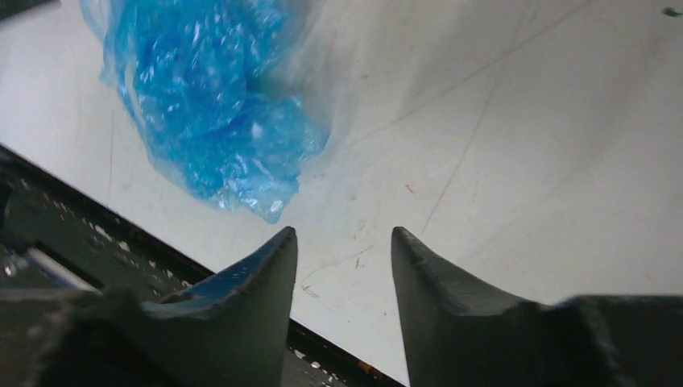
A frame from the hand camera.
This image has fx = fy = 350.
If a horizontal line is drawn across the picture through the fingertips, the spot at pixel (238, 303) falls below it.
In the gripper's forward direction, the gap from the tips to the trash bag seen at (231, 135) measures 8.1 centimeters.
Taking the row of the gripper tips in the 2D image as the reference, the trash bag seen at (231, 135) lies above it.
